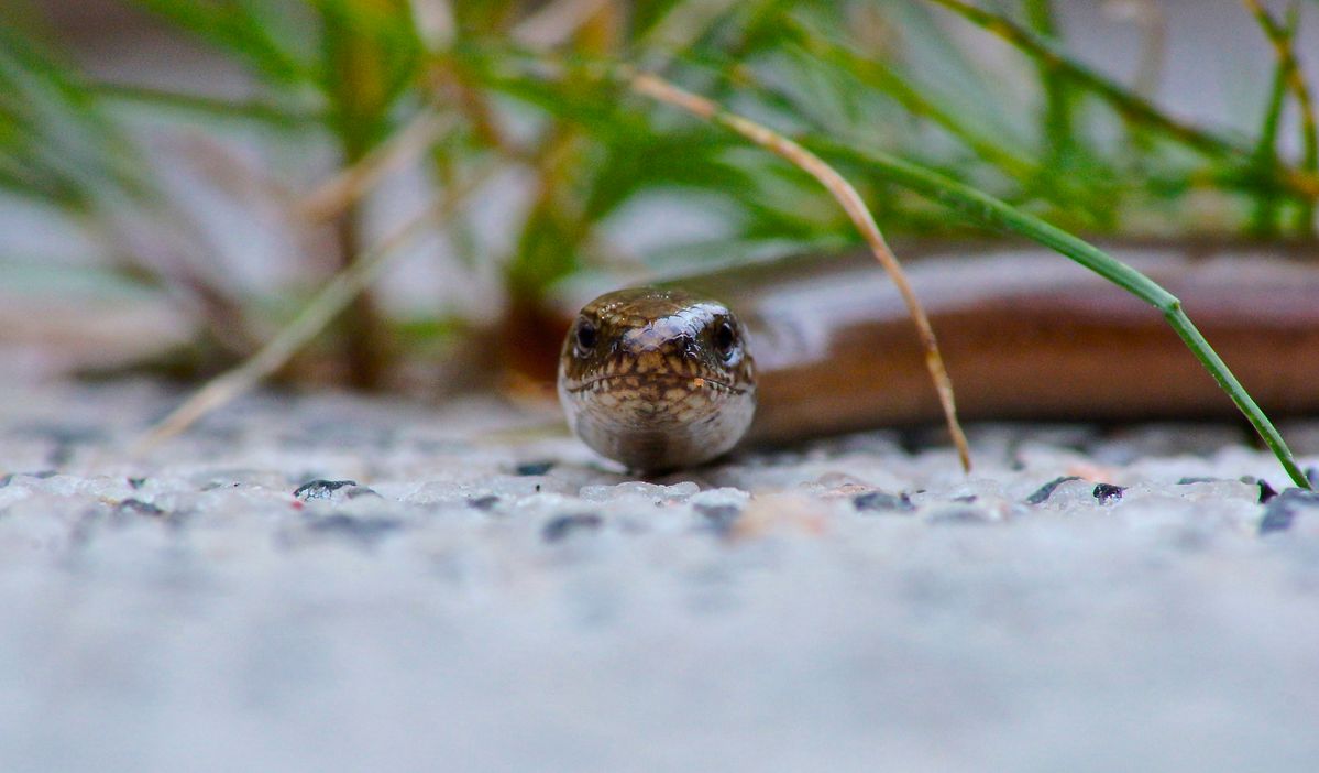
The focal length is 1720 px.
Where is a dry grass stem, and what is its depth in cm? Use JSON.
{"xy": [848, 205], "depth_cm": 9.1}
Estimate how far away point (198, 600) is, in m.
0.065
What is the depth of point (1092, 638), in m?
0.062
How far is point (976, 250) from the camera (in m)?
0.121
